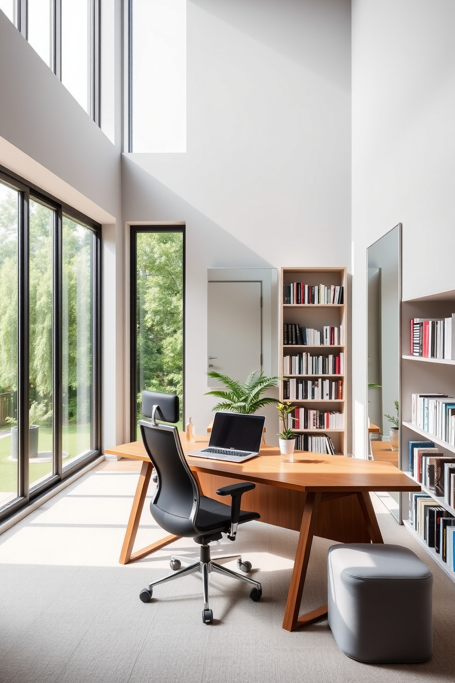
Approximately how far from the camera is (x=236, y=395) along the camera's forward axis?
217 inches

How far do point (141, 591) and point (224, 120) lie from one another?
5.46 metres

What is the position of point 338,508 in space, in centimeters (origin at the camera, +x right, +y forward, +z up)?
(75, 335, -113)

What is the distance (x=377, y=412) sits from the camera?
4.64m

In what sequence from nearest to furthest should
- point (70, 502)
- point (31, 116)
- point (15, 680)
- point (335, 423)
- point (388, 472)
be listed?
point (15, 680) → point (388, 472) → point (31, 116) → point (70, 502) → point (335, 423)

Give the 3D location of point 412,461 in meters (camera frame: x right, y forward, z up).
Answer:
(1.34, 3.60, -0.87)

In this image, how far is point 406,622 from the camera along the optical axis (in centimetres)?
230

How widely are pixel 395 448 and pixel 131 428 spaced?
12.0ft

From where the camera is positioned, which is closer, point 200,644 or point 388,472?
point 200,644

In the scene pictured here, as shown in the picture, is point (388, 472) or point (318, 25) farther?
point (318, 25)

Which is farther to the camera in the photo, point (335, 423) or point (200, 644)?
point (335, 423)

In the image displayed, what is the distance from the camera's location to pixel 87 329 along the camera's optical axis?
589cm

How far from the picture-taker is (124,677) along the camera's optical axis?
7.27 feet

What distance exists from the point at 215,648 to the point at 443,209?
2845 mm

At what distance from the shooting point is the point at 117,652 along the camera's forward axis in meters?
2.40

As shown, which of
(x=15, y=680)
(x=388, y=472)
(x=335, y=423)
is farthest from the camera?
(x=335, y=423)

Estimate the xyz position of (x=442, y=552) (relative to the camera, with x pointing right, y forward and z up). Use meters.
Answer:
(1.34, 3.09, -1.31)

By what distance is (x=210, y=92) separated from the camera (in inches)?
247

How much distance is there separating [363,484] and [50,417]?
10.8 feet

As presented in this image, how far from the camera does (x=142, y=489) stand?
346 cm

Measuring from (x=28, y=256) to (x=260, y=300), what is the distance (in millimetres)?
2864

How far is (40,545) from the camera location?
12.1 ft

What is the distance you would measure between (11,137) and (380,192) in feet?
10.6
